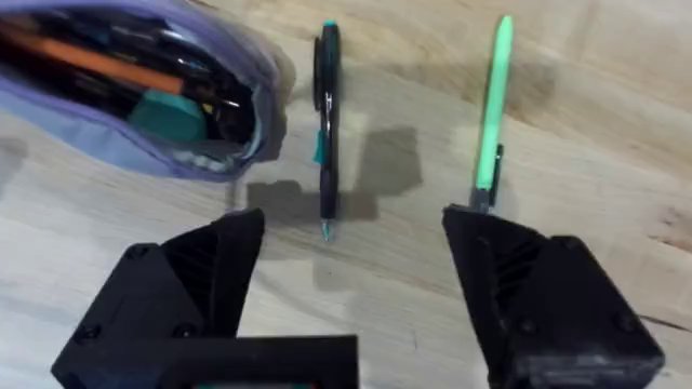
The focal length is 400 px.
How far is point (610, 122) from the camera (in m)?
0.274
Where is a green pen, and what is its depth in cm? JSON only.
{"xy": [492, 103], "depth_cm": 26.3}
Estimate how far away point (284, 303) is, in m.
0.293
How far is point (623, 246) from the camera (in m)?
0.291
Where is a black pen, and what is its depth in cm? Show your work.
Position in the image: (328, 124)
Edges: (327, 21), (327, 239)
Size in pixels = 239 - 21 = 218 px
Physical size: about 14.5 cm
Distance = focal length * physical size / size in pixels = 400 * 14.5 / 218 = 26.6 cm
